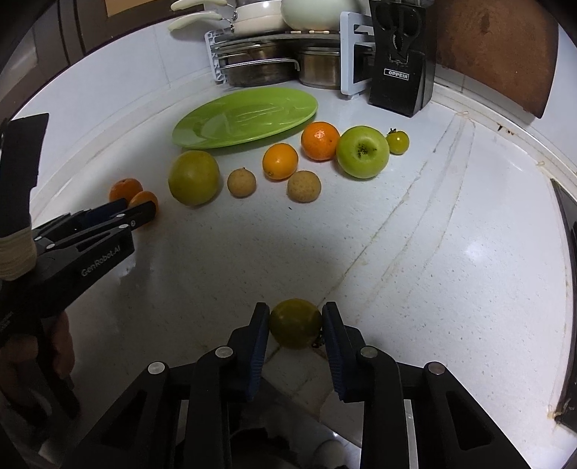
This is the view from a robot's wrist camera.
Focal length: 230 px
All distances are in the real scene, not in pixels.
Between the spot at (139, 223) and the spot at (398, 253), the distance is 8.2in.
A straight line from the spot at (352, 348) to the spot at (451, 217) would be 6.8in long.
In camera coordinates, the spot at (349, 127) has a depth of 11.2in.
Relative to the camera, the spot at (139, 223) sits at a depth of 6.4in.
